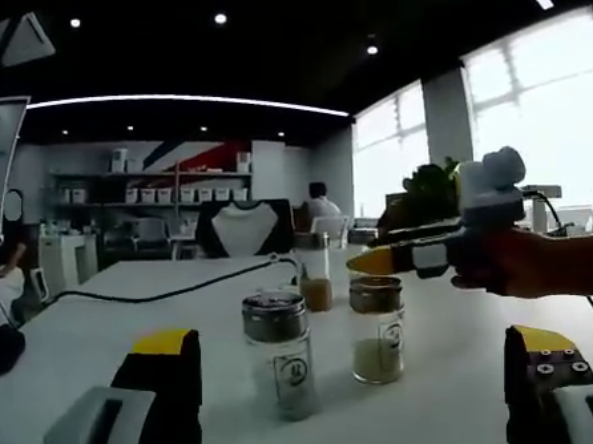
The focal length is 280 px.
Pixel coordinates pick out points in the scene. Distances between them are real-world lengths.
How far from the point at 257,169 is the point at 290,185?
0.720 meters

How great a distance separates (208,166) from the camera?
501.2 cm

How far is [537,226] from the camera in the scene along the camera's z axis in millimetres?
796

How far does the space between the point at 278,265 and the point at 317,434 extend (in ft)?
2.438

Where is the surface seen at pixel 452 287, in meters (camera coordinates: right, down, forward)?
(0.288, 0.129, 0.456)

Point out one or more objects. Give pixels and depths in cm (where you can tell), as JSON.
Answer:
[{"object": "potted plant", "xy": [446, 193], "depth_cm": 91.8}, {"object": "black cable", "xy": [177, 293]}]

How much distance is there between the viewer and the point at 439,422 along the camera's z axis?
0.437 ft

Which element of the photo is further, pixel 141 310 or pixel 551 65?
pixel 551 65

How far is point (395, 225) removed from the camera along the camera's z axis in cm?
113.9

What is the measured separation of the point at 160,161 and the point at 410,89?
442.7 centimetres

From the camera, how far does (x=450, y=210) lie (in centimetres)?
91.2

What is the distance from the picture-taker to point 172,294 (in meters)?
0.473

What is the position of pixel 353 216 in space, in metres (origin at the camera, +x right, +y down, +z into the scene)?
(0.907, -0.096, 4.434)

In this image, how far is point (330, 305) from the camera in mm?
421

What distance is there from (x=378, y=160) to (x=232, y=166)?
273.1 cm

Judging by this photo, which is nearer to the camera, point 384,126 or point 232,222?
point 232,222

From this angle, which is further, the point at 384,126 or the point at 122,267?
the point at 384,126

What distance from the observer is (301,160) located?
554.0cm
